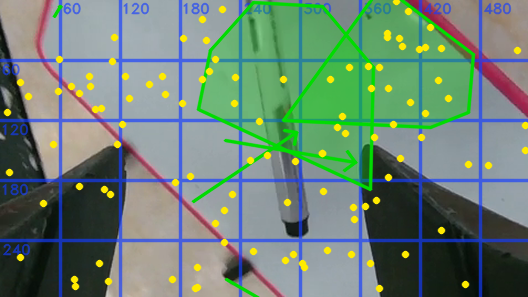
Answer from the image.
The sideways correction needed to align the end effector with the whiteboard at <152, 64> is 7.0 centimetres to the left.
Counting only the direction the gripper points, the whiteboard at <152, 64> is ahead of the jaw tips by 15.6 centimetres.
